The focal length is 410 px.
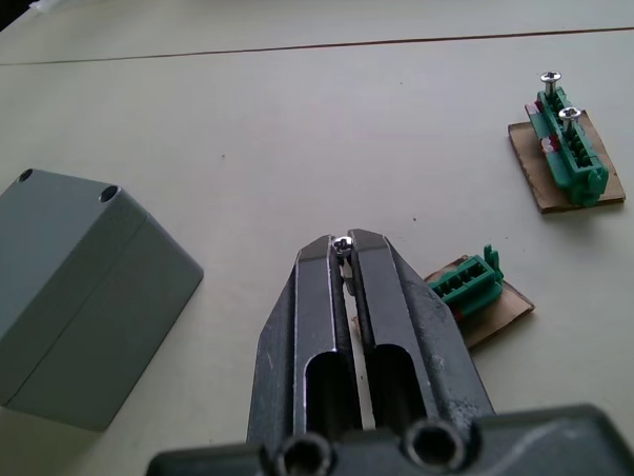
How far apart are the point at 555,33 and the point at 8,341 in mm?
253

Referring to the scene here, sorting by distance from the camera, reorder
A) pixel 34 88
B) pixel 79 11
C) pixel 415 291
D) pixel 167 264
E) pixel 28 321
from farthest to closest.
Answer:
pixel 79 11
pixel 34 88
pixel 167 264
pixel 28 321
pixel 415 291

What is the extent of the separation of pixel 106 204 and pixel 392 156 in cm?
11.1

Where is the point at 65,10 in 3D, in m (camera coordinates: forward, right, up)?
(0.502, -0.316, 0.287)

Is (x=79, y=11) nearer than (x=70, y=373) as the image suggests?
No

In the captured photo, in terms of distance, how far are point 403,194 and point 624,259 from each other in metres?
0.073

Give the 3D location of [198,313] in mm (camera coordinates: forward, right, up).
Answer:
(161, -47, -29)

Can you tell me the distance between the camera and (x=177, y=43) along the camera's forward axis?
0.324 metres

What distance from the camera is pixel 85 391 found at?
0.434ft

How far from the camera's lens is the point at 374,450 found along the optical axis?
0.055m

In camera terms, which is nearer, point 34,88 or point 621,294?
point 621,294

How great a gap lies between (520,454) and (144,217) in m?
0.126

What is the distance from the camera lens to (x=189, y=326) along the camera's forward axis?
0.159 metres

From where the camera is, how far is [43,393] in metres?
0.120

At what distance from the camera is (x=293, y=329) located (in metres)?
0.070

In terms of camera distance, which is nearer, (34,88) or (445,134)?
(445,134)

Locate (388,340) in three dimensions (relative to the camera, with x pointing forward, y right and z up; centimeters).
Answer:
(6.5, 1.1, -1.6)

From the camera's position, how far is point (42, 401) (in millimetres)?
120

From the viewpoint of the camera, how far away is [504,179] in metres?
0.152

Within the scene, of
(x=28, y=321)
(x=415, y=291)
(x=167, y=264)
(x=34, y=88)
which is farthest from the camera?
(x=34, y=88)

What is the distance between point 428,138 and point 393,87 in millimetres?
42

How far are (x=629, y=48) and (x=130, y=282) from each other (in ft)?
0.735

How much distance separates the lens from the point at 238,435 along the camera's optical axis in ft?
0.430
